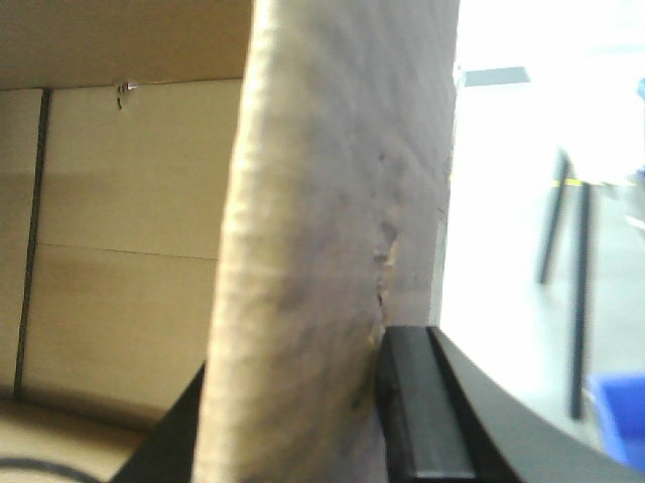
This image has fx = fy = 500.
[request] Calculate the distance from the surface at (235,252) to the box @ (333,201). Roughly is fine.
[reply] 0.02 meters.
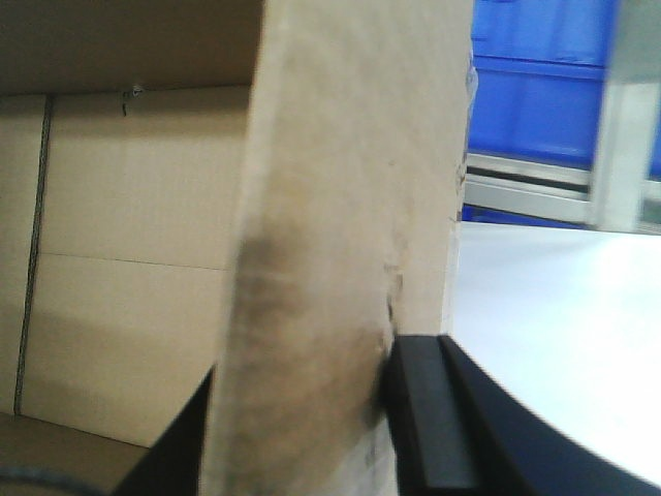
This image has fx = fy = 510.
[request] Calculate the distance from the surface at (329,466) to the surface at (346,116).
(a) 0.08 meters
(b) 0.06 meters
[reply] (b) 0.06 meters
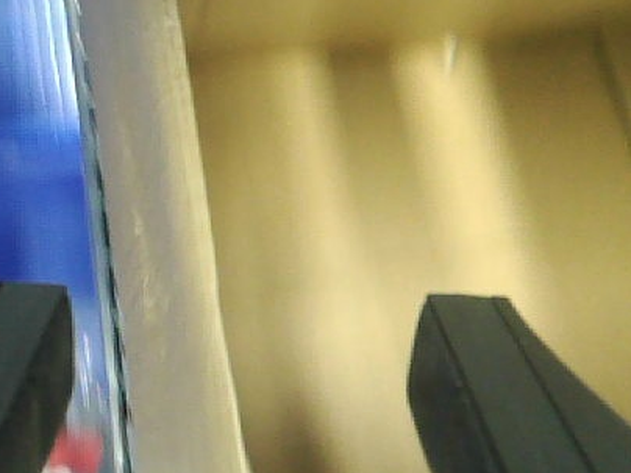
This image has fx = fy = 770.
[request] Calculate the distance from the box @ (164,306) to the surface at (185,199).
(a) 0.02 meters
(b) 0.04 meters
[reply] (a) 0.02 meters
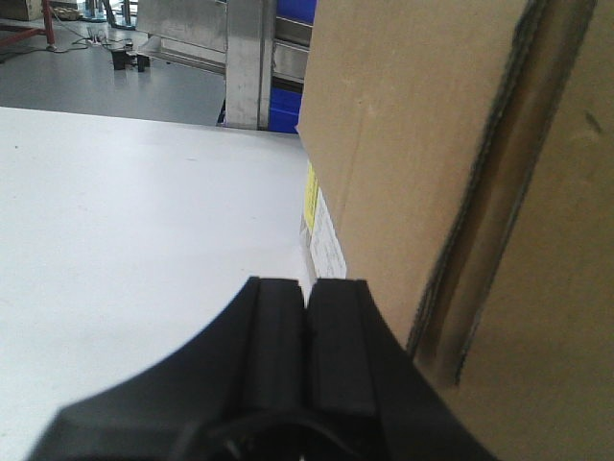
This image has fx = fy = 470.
[request] Calculate the distance from the silver metal shelf @ (250,58) to the surface at (78,431).
(a) 0.65 meters
(b) 0.35 meters
[reply] (a) 0.65 meters
